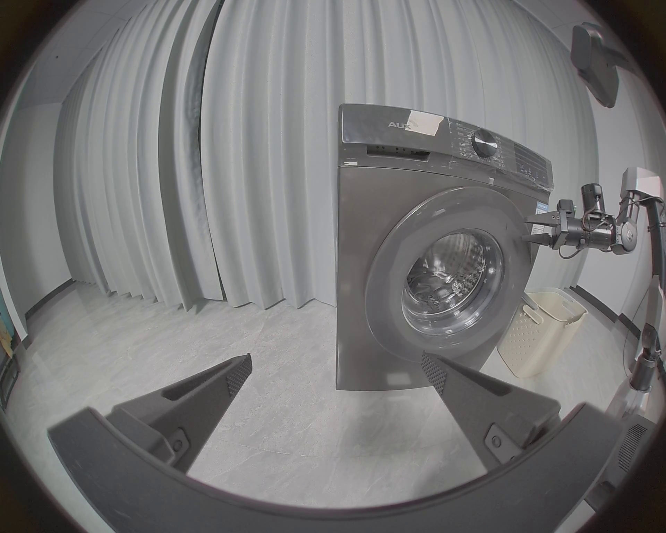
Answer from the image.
Measured from the camera, is the surface at (269, 266) farther than the pleated white curtain at (229, 174)? Reply YES or NO.
YES
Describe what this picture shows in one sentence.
A wide-angle view past two dark gripper fingers shows a grey front-loading washing machine in front of pale curtains, with a cream basket and another robotic gripper to its right.
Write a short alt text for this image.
Robot grippers near a grey front-loading washing machine in a curtained room.
